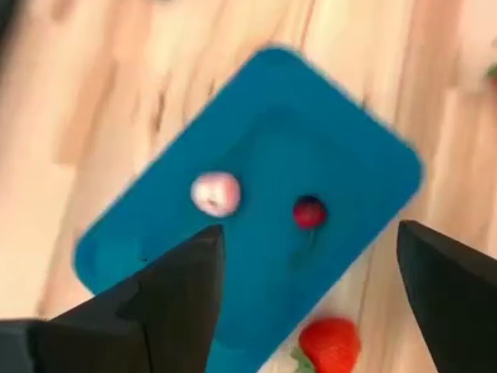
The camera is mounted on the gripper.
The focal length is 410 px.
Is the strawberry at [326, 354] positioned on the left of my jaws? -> no
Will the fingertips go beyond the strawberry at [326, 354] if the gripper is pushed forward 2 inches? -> no
